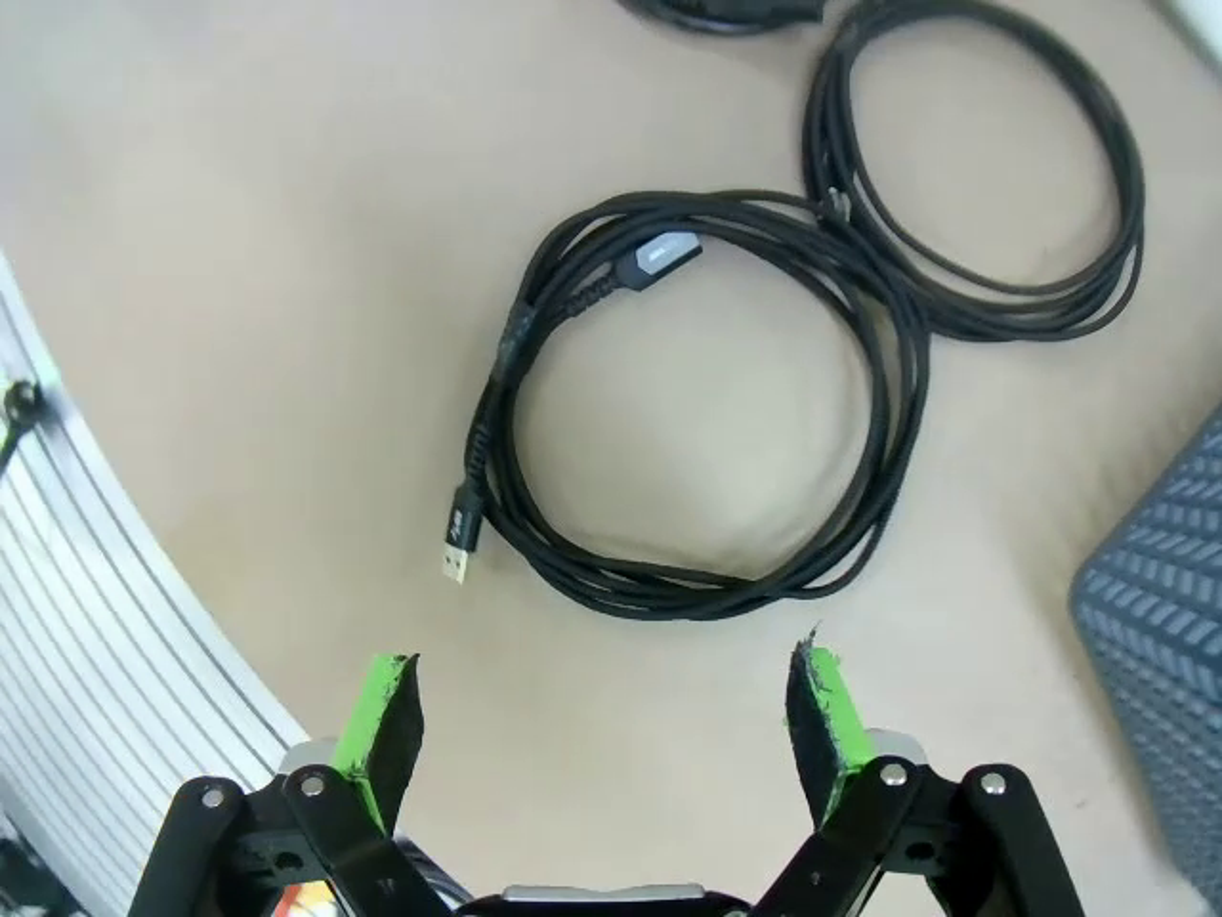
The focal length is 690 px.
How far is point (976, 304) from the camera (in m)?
0.244
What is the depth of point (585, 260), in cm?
24.6
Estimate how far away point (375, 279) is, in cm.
26.1
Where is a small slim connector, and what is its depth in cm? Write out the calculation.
Location: (464, 524)
Edges: (452, 579), (472, 488)
Apparent span = sqrt((472 - 452)^2 + (579 - 488)^2) = 93 px
Physical span ≈ 3.6 cm
Depth = focal length * physical span / apparent span = 690 * 3.6 / 93 = 26.7 cm
